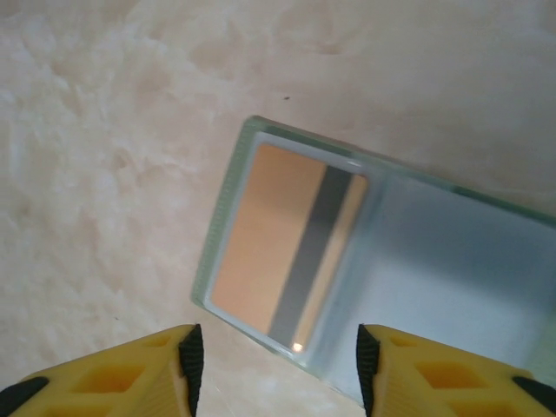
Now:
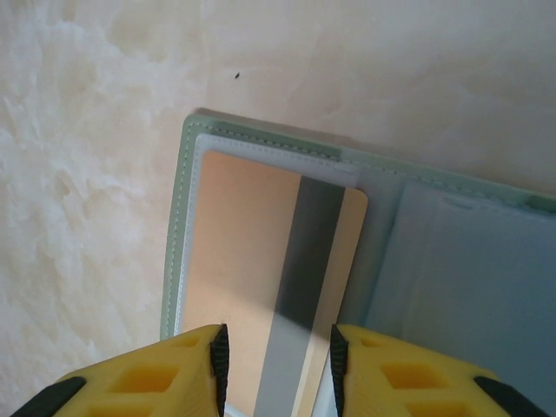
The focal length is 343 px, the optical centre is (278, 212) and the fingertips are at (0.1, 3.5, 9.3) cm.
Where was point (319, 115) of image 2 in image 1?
[338, 130]
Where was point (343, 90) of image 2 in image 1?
[356, 117]
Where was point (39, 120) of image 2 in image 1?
[108, 107]
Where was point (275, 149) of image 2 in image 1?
[310, 147]
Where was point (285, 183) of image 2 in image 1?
[313, 170]
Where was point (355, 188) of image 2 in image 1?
[360, 175]
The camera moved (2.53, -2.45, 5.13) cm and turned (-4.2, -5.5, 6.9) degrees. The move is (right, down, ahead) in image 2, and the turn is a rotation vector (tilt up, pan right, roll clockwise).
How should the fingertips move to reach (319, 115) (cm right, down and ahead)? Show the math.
Match in image 1: (338, 130)
Lens distortion: small
Without the rotation = (338, 130) rotated by (4.2, 5.5, -6.9) degrees = (362, 92)
Shift in x = 362 - 319 = 43 px
Pixels from centre = 362 - 278 = 84 px
Depth = (focal length · move right - pixels from centre · move ahead) / shift = (343 · 2.53 - 84 · 5.13) / 43 = (867.79 - 430.92) / 43 = 436.87 / 43 = 10.2 cm
Right of the camera = (x - centre x) · depth / focal length = (319 - 278) · 10.2 / 343 = 1.2 cm
Down from the camera = (y - centre y) · depth / focal length = (115 - 212) · 10.2 / 343 = -2.9 cm
Offset = (right, down, depth) - fingertips = (1.2, -2.9, 10.2) - (0.1, 3.5, 9.3) = (1.1, -6.4, 0.9) cm
Between the fingers? no
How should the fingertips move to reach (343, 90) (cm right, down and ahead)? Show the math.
Match in image 1: (356, 117)
Lens distortion: small
Without the rotation = (356, 117) rotated by (4.2, 5.5, -6.9) degrees = (380, 75)
Shift in x = 380 - 343 = 37 px
Pixels from centre = 380 - 278 = 102 px
Depth = (focal length · move right - pixels from centre · move ahead) / shift = (343 · 2.53 - 102 · 5.13) / 37 = (867.79 - 523.26) / 37 = 344.53 / 37 = 9.3 cm
Right of the camera = (x - centre x) · depth / focal length = (343 - 278) · 9.3 / 343 = 1.8 cm
Down from the camera = (y - centre y) · depth / focal length = (90 - 212) · 9.3 / 343 = -3.3 cm
Offset = (right, down, depth) - fingertips = (1.8, -3.3, 9.3) - (0.1, 3.5, 9.3) = (1.7, -6.8, 0.0) cm
Between the fingers? no
